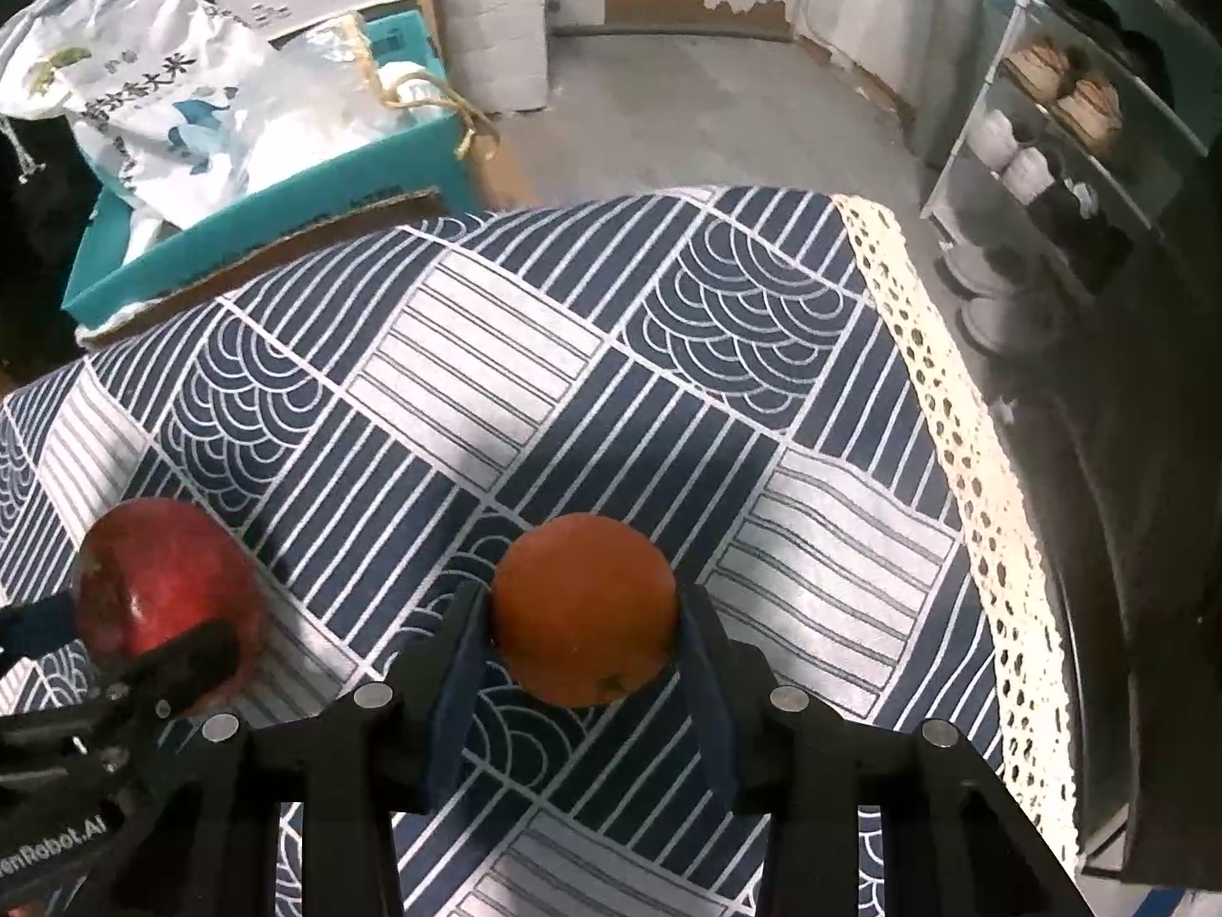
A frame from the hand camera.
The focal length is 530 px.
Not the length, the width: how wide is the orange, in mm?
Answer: Maybe 40 mm.
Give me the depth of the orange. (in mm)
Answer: The camera is 105 mm from the orange.
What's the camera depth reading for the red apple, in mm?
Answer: I'd estimate 115 mm.
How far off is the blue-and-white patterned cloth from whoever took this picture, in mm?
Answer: 188 mm, roughly.
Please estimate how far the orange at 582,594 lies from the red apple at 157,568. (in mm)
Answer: Around 125 mm.
